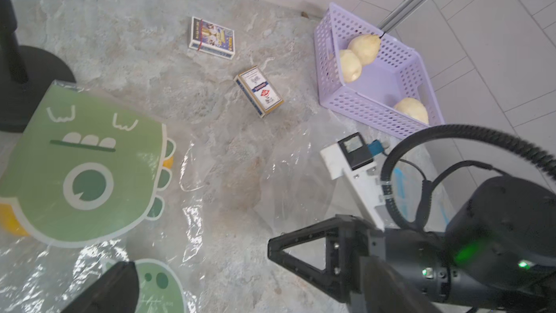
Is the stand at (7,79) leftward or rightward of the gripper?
left
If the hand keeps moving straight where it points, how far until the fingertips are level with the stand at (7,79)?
around 9.6 inches
